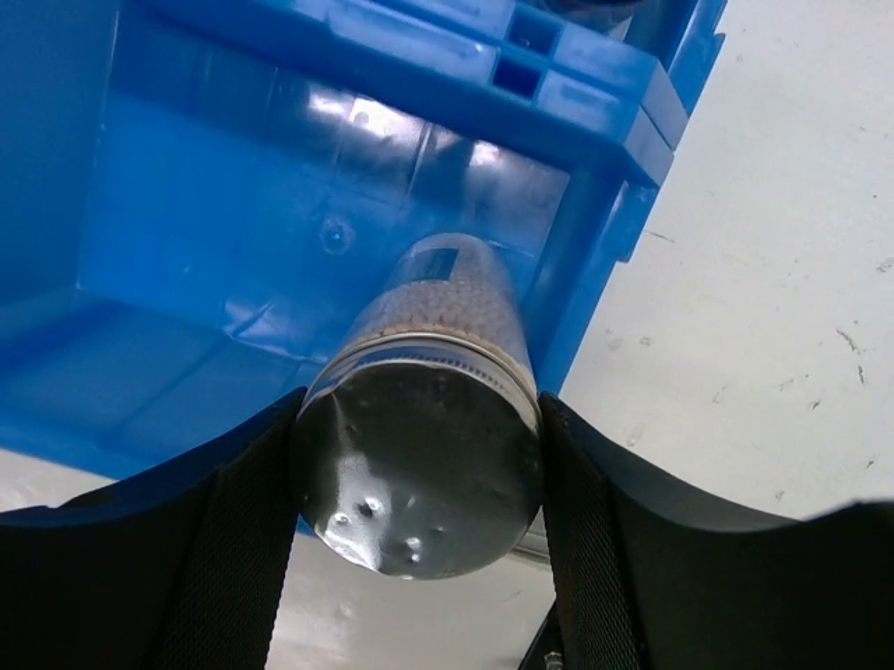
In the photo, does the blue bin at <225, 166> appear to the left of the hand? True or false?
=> true
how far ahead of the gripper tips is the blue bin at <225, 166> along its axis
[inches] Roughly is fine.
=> 5 in
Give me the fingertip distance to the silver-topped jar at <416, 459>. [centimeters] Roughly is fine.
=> 4 cm
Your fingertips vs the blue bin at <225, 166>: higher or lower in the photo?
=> lower
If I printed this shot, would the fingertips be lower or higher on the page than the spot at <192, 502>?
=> higher
